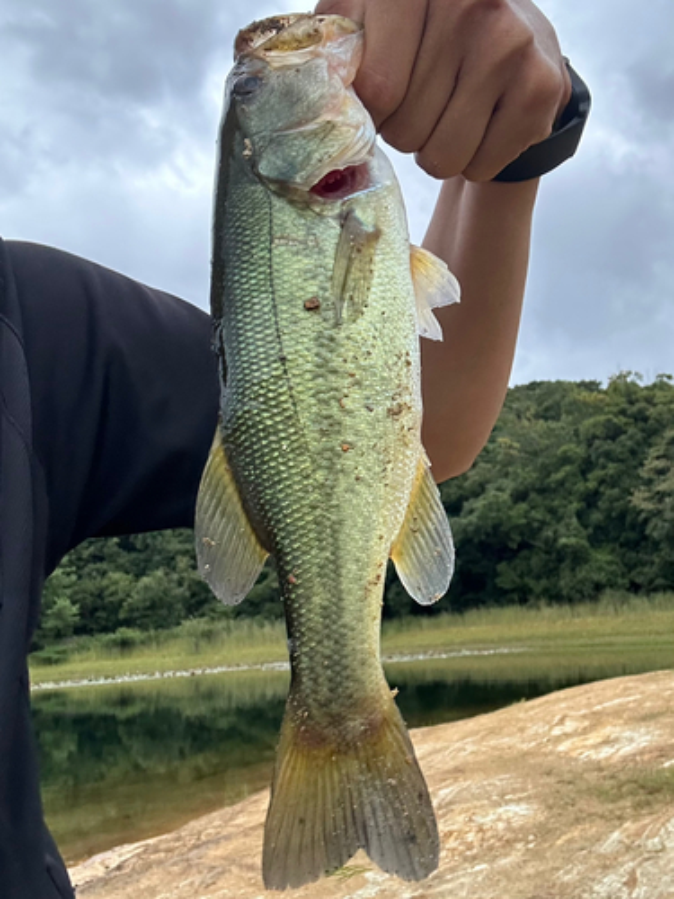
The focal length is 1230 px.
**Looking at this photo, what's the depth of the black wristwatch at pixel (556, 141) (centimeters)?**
The z-distance from the camera to the black wristwatch at pixel (556, 141) is 59 cm.

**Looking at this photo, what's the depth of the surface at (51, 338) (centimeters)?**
The z-distance from the camera to the surface at (51, 338) is 62 cm.

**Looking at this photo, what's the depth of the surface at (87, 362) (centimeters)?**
The z-distance from the camera to the surface at (87, 362) is 63 cm.

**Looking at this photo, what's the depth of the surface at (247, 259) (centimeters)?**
The z-distance from the camera to the surface at (247, 259) is 56 cm.

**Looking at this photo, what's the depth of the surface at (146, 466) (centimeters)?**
The z-distance from the camera to the surface at (146, 466) is 64 cm.

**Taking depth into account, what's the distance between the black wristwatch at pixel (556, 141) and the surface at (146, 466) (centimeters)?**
The distance of the black wristwatch at pixel (556, 141) from the surface at (146, 466) is about 26 cm.

